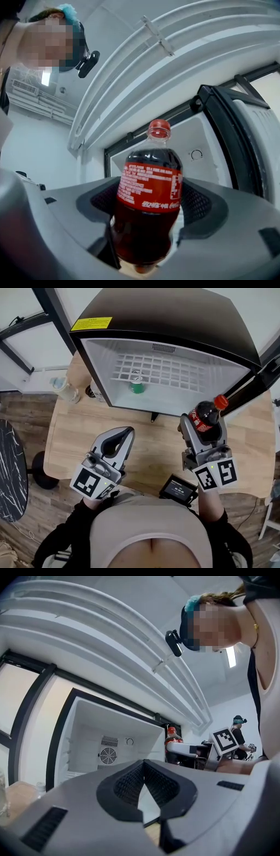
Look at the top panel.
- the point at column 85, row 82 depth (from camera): 1727 millimeters
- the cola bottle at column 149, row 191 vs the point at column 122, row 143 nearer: the cola bottle at column 149, row 191
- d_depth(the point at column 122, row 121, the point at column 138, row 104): 152 millimeters
